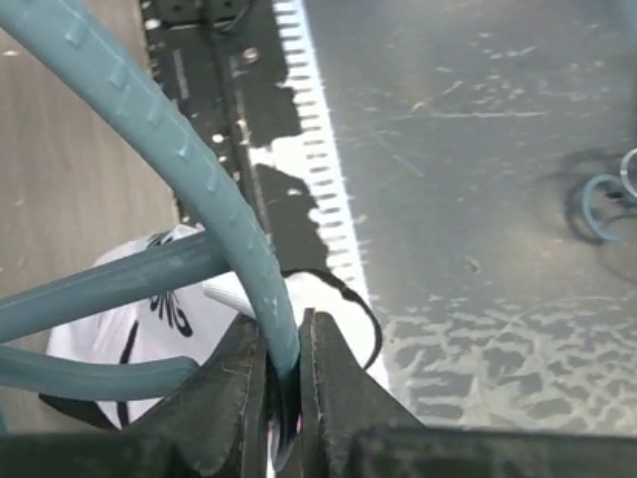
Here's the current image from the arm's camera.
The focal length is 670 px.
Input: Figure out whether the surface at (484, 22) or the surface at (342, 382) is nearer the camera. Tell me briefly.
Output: Looks like the surface at (342, 382).
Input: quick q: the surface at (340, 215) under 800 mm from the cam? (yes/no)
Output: Yes
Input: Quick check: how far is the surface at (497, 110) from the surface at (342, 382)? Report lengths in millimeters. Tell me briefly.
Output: Roughly 518 mm in a straight line.
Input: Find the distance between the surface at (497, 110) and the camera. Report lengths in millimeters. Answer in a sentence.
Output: Its depth is about 577 mm.
